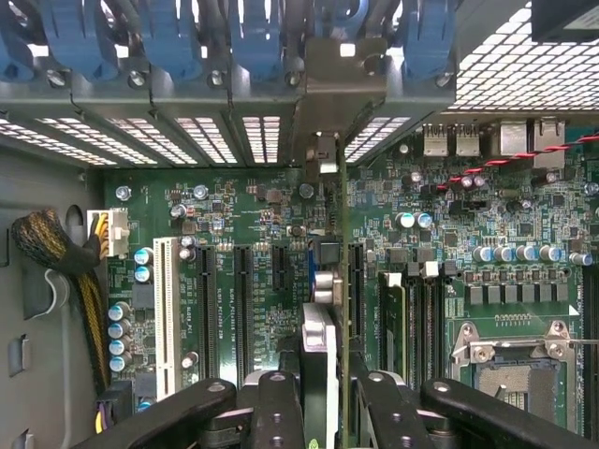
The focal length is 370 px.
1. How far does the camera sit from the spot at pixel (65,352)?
It's 17.3 cm away.
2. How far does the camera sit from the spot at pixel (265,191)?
It's 20.6 cm away.
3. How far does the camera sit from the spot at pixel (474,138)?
It's 19.7 cm away.
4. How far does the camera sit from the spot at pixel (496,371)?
It's 21.3 cm away.
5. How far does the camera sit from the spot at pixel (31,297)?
It's 15.0 cm away.
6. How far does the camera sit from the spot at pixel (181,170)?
It's 20.3 cm away.
